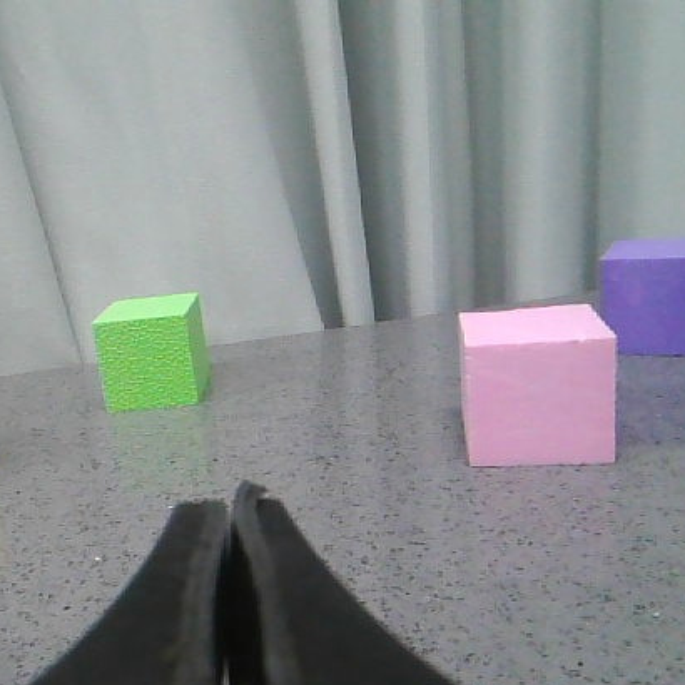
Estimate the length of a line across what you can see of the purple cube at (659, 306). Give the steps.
True span: about 7.2 cm
Edges: (659, 239), (659, 355)
Apparent span = 355 - 239 = 116 px
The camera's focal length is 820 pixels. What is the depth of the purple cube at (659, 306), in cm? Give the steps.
Depth = focal length * true span / apparent span = 820 * 7.2 / 116 = 50.9 cm
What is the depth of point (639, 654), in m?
0.249
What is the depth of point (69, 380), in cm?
60.9
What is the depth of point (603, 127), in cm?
65.4
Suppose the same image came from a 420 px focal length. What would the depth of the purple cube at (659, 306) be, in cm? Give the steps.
Depth = focal length * true span / apparent span = 420 * 7.2 / 116 = 26.1 cm
